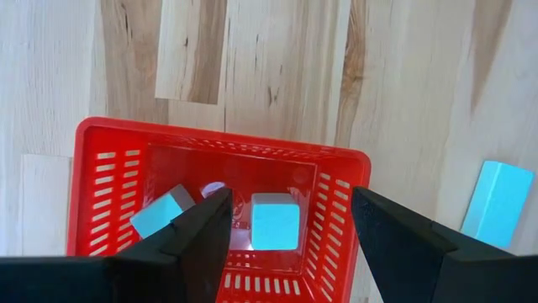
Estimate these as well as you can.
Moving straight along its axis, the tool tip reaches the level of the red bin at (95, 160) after 3.7cm.
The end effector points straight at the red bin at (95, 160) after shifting 10.4cm to the left and 0.3cm up.
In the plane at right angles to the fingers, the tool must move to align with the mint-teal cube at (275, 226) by 0.8cm to the left and 4.4cm down.
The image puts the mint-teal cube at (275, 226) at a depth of 16.9cm.
